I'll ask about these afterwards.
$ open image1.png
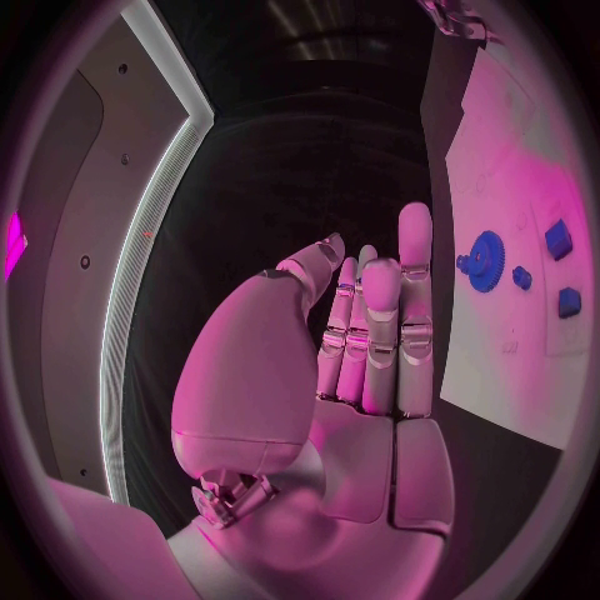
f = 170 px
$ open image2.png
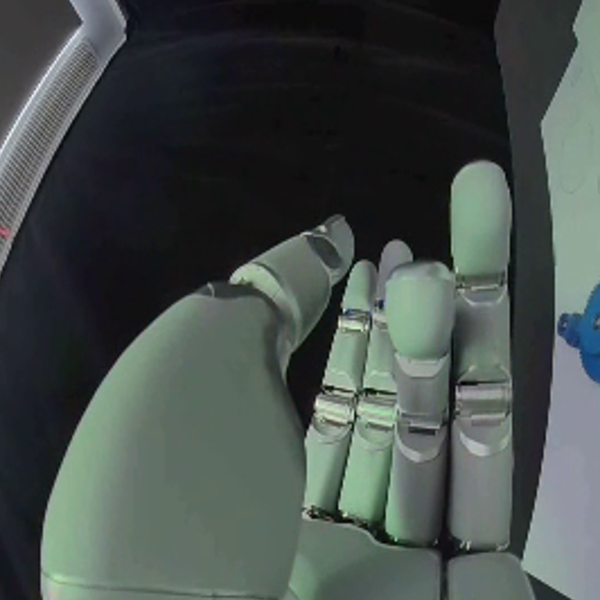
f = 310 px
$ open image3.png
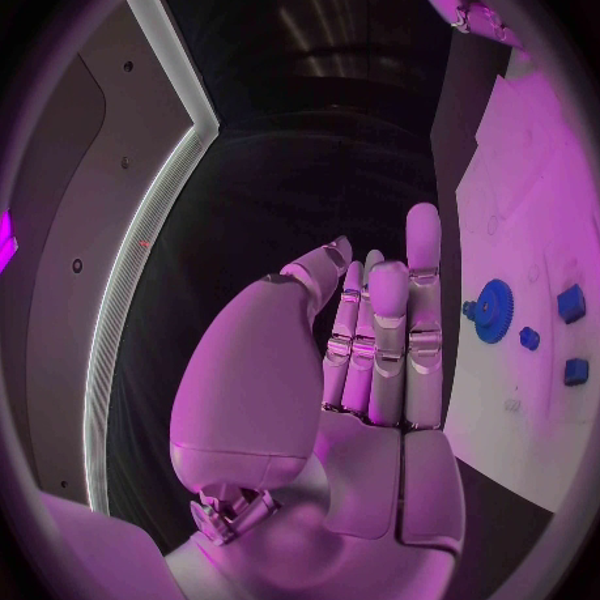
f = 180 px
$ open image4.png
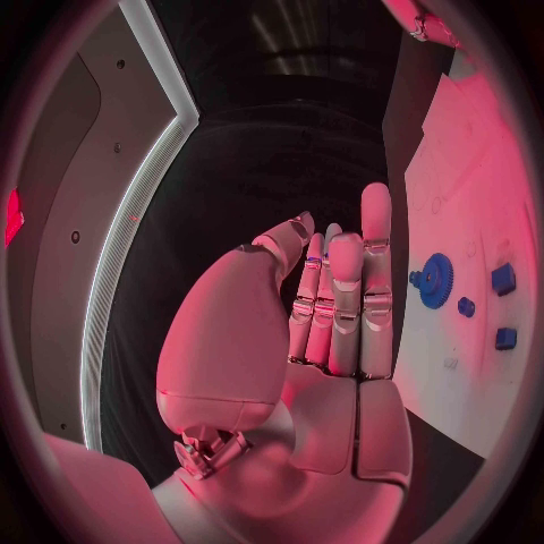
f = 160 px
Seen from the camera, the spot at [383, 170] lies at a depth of 583 millimeters.
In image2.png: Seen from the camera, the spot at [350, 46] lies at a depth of 821 millimeters.
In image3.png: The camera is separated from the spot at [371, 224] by 599 millimeters.
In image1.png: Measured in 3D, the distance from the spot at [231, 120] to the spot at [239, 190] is 822 millimeters.
